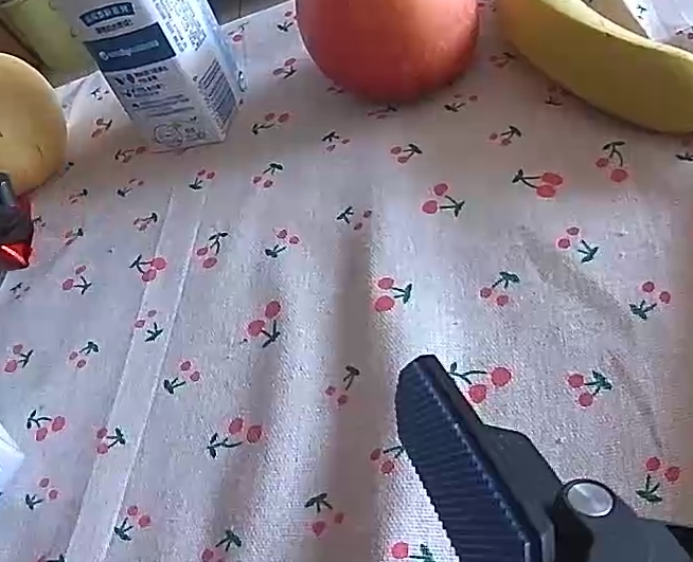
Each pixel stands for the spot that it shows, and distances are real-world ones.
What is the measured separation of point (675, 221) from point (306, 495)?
0.139 meters

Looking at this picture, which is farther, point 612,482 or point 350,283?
point 350,283

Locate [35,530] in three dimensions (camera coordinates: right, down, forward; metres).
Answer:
(-0.097, 0.087, 0.189)

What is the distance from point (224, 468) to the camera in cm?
19.0

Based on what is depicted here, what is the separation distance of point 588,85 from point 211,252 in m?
0.157

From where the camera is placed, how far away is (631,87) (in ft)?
0.681

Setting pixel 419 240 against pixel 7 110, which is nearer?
pixel 419 240

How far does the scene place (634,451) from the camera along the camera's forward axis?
0.157 m

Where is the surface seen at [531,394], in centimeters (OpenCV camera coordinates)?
(5.3, 3.2, 17.7)

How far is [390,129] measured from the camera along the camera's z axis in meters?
0.259

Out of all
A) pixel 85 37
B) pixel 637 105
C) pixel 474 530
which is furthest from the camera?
pixel 85 37

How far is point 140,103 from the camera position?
27.6cm

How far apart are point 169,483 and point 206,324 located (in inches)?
2.38

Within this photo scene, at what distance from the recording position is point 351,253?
226 mm

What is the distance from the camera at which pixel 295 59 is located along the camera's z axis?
31.5 cm

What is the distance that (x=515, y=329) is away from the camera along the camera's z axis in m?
0.190

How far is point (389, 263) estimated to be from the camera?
21.9cm

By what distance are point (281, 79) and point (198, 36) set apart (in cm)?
5.5

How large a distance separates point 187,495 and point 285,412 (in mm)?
39

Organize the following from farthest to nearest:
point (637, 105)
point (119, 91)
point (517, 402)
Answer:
1. point (119, 91)
2. point (637, 105)
3. point (517, 402)

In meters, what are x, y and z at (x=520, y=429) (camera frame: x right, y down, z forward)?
(0.049, 0.040, 0.171)

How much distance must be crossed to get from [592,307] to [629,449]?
0.045 m

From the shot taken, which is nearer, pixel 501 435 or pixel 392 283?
pixel 501 435
